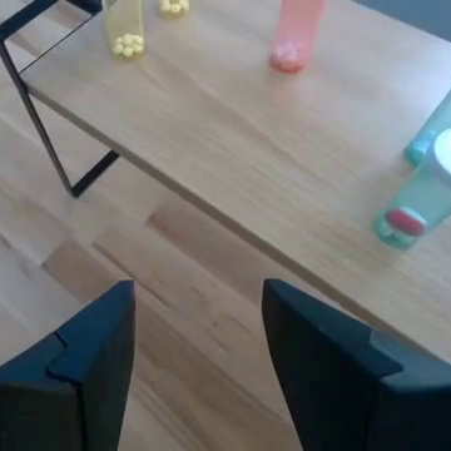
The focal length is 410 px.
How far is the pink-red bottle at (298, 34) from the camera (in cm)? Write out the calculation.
Real size ≈ 2.2 cm
Opposite edges: (277, 30), (314, 38)
Size in the image = √((314 - 277)² + (38 - 30)²) = 38 px
Depth = focal length · real size / size in the image = 410 · 2.2 / 38 = 23.7 cm
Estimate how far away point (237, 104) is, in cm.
24.7
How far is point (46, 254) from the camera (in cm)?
36.4
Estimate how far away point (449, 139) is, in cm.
15.4
